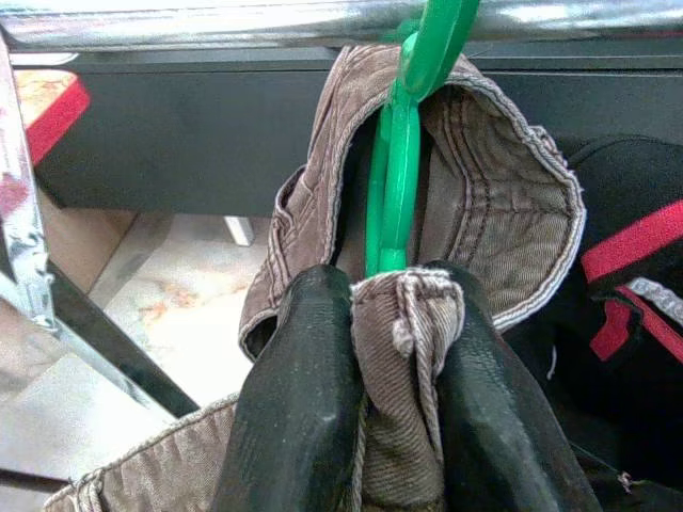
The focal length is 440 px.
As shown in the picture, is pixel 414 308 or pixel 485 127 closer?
pixel 414 308

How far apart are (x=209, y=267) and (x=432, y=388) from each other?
1.020 meters

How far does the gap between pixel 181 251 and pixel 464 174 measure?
3.430ft

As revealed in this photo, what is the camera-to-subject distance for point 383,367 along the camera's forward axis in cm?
6.1

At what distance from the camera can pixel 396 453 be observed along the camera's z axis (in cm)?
6.0

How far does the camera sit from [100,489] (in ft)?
0.314

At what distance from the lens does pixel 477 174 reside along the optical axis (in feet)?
0.356

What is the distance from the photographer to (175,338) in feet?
3.024

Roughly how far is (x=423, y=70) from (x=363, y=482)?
2.73 inches

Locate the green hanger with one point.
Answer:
[400, 138]

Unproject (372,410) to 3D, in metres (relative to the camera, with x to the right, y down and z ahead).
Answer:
(0.004, 0.022, 0.062)

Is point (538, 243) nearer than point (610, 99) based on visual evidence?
Yes

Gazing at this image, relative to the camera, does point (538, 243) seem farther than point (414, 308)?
Yes

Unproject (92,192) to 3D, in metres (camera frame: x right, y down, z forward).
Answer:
(-0.513, -0.129, 0.869)

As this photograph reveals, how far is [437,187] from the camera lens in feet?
0.381

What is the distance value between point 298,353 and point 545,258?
0.070 metres

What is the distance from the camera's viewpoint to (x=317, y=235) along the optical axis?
0.122m

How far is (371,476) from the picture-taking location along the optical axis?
0.061 metres
